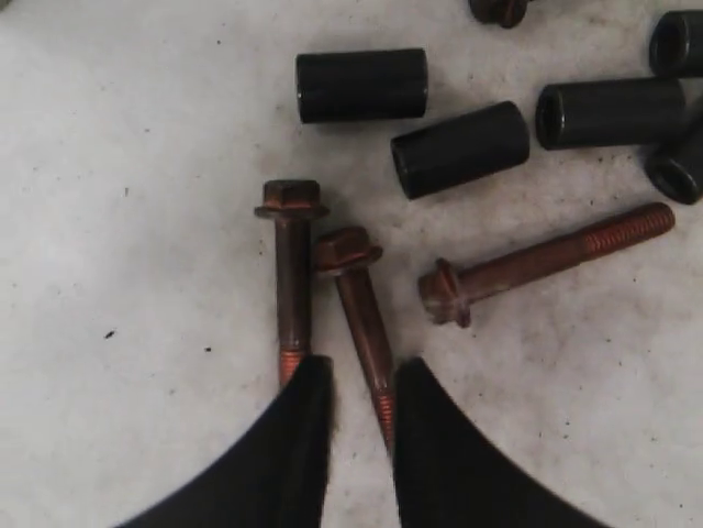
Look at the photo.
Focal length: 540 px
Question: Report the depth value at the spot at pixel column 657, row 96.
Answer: 5.6 inches

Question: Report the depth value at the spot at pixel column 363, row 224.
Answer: 6.2 inches

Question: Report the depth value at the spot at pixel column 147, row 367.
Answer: 6.3 inches

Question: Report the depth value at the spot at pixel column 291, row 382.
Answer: 3.9 inches

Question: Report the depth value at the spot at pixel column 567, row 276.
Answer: 6.4 inches

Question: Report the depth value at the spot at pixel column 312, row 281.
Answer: 6.3 inches

